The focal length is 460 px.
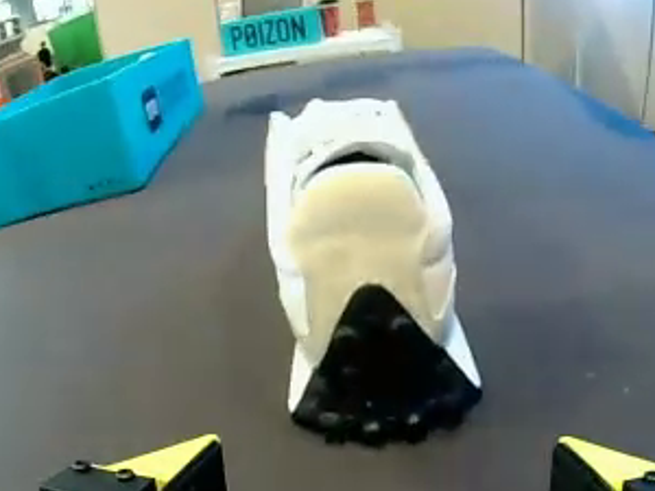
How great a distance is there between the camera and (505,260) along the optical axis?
29.9 cm

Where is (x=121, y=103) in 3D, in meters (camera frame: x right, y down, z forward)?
(-0.239, -0.162, 0.475)

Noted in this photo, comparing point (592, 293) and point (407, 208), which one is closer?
point (407, 208)

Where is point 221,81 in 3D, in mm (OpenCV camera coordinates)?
(-260, -389, 1038)

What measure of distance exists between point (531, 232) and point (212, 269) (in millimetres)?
243

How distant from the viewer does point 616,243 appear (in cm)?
29.5

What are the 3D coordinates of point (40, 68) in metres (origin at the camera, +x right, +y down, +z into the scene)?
(-2.695, -1.631, 3.438)

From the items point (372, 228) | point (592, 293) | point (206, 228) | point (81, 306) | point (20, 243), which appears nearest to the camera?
point (372, 228)

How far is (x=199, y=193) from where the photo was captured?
0.48m

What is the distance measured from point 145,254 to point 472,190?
294 mm

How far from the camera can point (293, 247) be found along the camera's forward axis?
0.546ft

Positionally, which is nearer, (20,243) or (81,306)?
(81,306)

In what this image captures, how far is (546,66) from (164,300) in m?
2.30

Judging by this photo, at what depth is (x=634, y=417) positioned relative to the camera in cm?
17.5

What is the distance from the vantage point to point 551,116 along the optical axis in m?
0.54

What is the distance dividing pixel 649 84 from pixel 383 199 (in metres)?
2.73

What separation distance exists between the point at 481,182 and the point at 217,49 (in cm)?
238.5

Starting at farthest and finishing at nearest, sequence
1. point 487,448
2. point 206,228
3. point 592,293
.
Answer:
1. point 206,228
2. point 592,293
3. point 487,448

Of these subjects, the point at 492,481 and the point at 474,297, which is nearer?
the point at 492,481

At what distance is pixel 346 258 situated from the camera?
0.521 feet

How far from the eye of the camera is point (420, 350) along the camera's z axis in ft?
0.56

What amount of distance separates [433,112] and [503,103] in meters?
0.11

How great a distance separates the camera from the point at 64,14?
4457 millimetres
